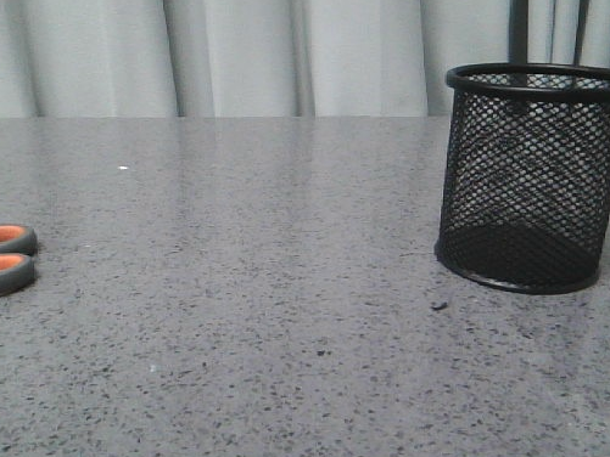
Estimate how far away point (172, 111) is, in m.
0.68
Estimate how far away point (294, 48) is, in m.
0.70
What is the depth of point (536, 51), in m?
0.66
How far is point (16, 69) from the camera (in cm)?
65.6
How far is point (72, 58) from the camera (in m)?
0.69
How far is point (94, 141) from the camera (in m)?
0.72
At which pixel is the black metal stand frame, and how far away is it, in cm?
(518, 38), 76.5 cm
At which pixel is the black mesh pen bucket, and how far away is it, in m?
(533, 151), 0.263 m
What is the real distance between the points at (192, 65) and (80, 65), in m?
0.13
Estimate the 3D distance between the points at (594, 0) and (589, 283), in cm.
50.3
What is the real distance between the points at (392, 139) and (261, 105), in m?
0.15
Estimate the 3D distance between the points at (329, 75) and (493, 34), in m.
0.19
